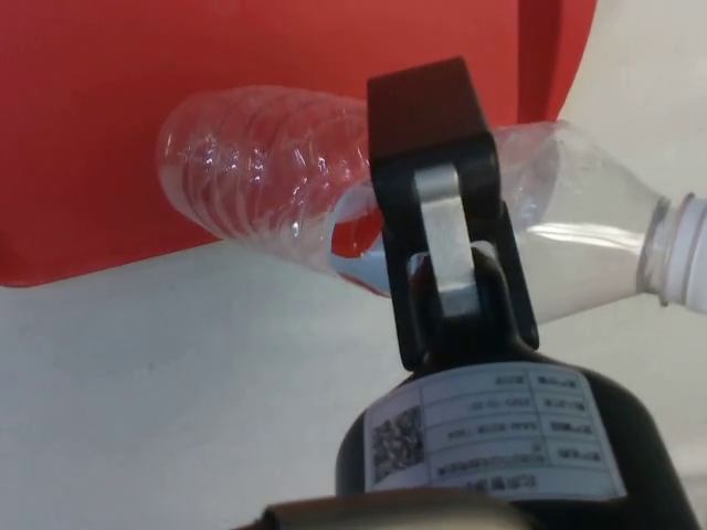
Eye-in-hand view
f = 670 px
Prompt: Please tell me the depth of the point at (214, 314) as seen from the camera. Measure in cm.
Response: Around 46.1 cm

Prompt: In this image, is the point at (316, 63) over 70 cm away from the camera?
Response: No

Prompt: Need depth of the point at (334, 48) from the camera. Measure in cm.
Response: Around 36.8 cm

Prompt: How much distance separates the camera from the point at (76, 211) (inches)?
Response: Around 15.5 in

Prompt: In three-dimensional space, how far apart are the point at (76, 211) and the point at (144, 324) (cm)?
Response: Around 9.4 cm

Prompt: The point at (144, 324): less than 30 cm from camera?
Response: No

